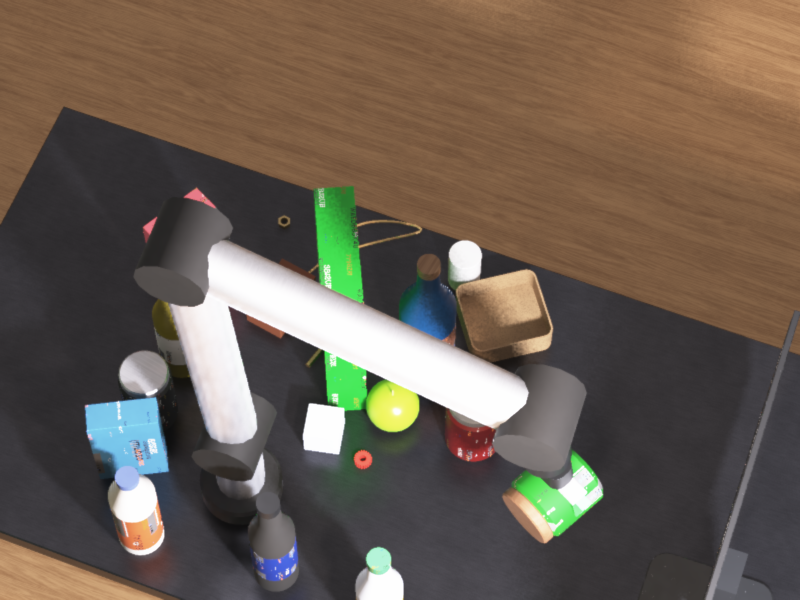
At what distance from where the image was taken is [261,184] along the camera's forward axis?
134.34 inches

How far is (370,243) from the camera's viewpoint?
11.035 ft

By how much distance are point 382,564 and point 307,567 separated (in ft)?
0.87

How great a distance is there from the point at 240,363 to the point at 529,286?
61.3 centimetres

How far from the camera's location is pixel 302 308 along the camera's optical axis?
2.60m

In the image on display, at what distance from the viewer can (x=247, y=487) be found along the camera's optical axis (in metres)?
3.11

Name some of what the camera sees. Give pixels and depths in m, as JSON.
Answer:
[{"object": "bottle", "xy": [379, 578], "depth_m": 2.916}, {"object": "tray", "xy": [504, 316], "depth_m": 3.310}]

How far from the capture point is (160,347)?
3.21 meters

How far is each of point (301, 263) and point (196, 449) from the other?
44.1 centimetres

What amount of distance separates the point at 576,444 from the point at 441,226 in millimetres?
1156

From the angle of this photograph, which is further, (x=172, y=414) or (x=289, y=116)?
(x=289, y=116)

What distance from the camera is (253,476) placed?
3.10 meters

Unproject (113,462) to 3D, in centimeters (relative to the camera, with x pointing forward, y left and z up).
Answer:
(315.4, 38.3, -21.7)

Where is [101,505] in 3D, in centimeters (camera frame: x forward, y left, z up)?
(318.0, 40.2, -27.7)

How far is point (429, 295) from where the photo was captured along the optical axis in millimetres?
3052

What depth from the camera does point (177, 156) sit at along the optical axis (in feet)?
11.27

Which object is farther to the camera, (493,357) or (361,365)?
(493,357)

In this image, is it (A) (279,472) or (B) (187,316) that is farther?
(A) (279,472)
